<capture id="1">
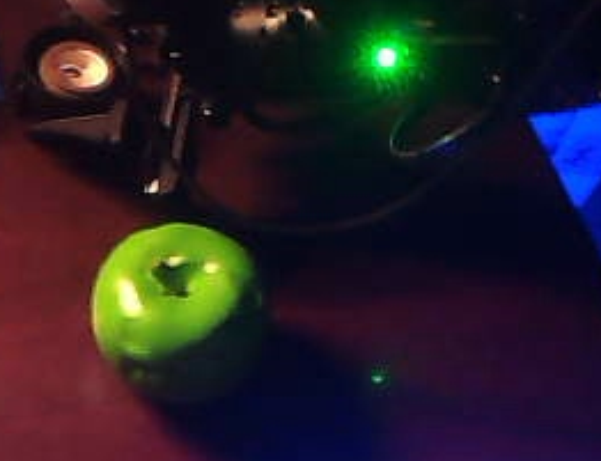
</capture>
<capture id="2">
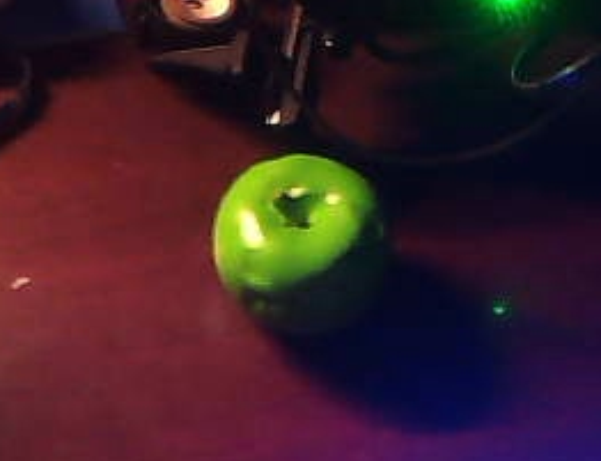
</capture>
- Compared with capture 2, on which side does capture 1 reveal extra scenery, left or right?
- right
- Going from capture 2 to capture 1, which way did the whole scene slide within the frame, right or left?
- left
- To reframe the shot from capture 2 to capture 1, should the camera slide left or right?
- right
